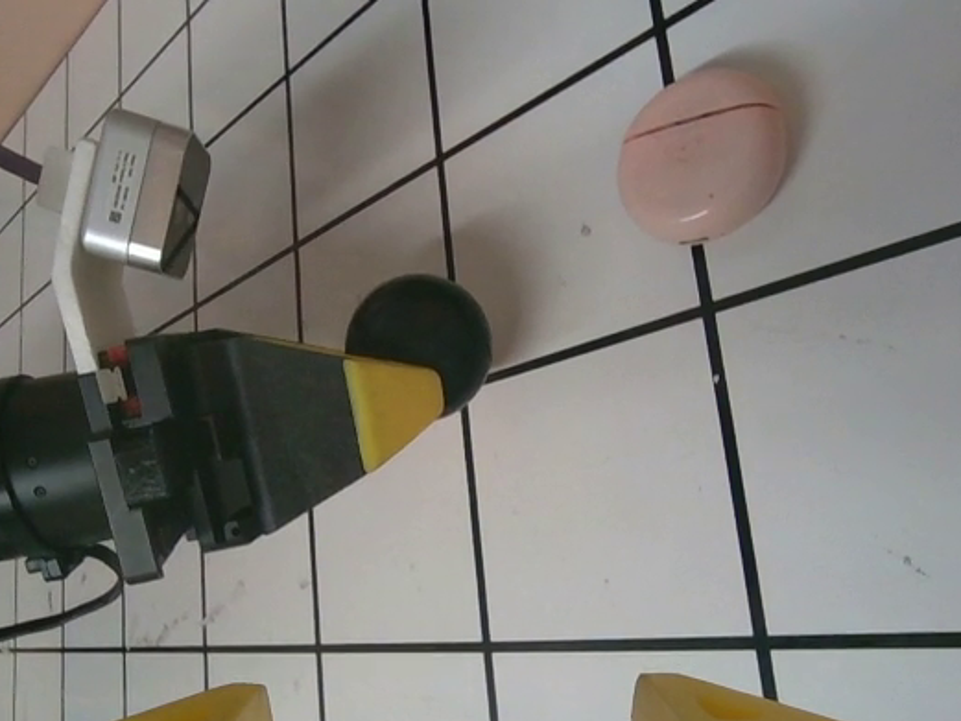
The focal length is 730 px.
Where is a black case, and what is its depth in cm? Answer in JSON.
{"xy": [425, 332], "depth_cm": 23.6}
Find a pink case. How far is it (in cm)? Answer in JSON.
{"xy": [703, 152], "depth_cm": 20.7}
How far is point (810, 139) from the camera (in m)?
0.21
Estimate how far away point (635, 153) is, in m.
0.22
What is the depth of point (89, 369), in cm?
21.0
